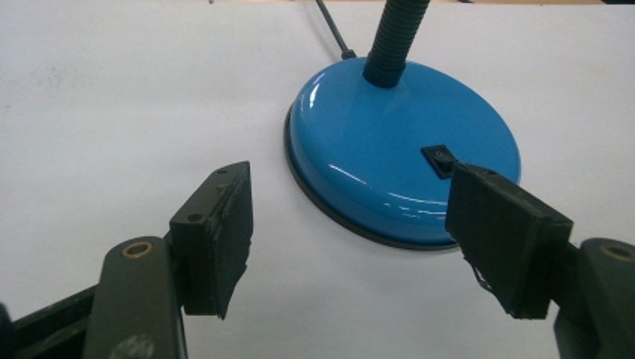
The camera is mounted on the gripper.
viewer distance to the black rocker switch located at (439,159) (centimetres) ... 16.9
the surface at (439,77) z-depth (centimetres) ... 22.3
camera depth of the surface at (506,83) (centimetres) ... 28.3
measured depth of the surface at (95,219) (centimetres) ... 14.8
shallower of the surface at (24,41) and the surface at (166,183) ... surface at (166,183)
